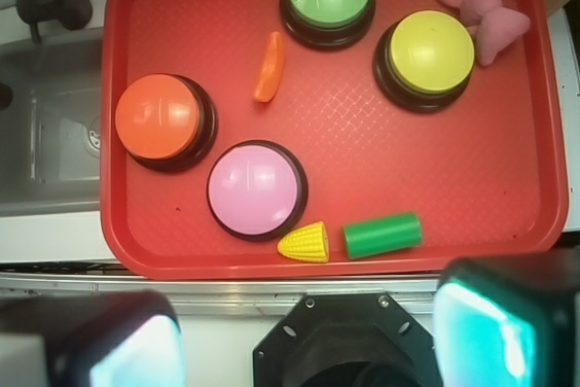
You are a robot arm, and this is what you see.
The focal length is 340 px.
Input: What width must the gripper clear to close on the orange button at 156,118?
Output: Looks like 2.9 inches.
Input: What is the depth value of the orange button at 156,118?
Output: Looks like 11.1 inches.
